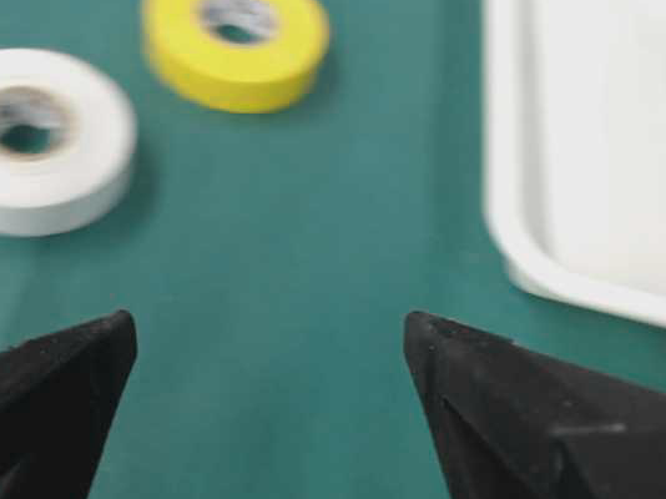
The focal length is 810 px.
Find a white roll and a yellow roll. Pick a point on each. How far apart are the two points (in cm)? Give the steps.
White roll: at (3, 190), depth ≈ 28.3 cm
Yellow roll: at (266, 74), depth ≈ 33.6 cm
Difference across the image ≈ 10.6 cm
Depth difference = 33.6 - 28.3 = 5.3 cm
Total distance = √(difference across the image² + depth difference²) = √(10.6² + 5.3²) = 11.9 cm
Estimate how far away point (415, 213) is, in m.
0.34
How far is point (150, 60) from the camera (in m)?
0.35
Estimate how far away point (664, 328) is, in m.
0.33
